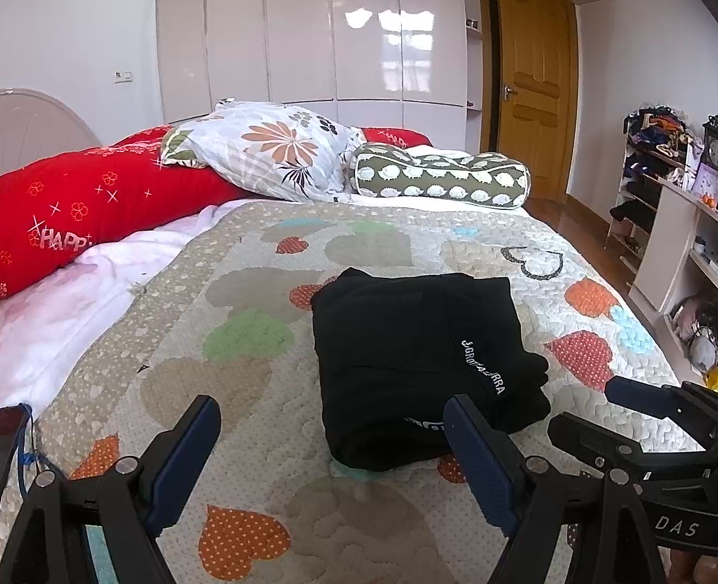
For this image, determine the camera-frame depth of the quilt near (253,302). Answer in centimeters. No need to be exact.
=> 36 cm.
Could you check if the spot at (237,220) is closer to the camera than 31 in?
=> Yep.
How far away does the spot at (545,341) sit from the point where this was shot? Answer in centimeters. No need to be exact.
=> 30 cm.
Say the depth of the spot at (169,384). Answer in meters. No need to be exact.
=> 0.25 m.
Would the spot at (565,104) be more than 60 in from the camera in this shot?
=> Yep.
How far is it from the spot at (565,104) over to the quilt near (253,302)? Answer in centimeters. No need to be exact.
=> 318 cm.
